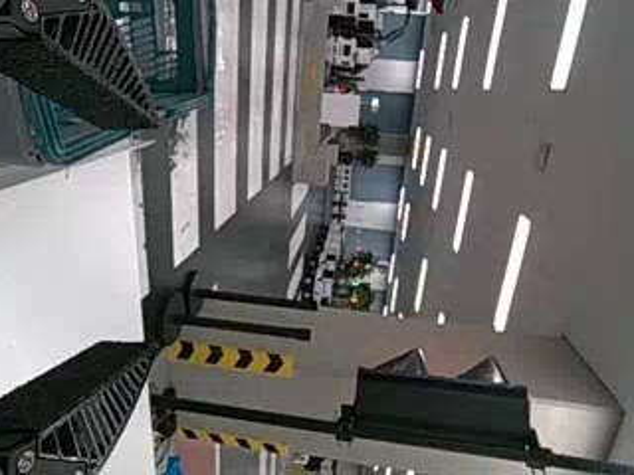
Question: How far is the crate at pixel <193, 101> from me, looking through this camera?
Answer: 0.47 m.

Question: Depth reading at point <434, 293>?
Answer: 7.69 m.

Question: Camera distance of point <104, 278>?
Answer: 0.60 m.

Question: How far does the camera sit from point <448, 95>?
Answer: 8.67 m.

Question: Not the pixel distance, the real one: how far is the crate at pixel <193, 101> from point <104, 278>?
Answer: 0.30 m.

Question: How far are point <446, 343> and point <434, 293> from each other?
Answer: 4.84 m.

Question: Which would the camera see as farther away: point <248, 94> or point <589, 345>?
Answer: Point <248, 94>.

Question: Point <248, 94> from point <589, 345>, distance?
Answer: 3.27 m.

